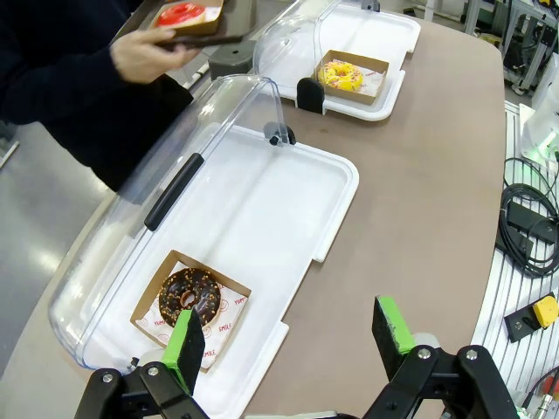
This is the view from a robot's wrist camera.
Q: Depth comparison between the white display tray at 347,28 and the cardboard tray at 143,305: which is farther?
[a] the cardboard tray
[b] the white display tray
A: b
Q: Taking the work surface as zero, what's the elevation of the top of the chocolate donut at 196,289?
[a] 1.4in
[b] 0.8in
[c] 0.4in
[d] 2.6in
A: a
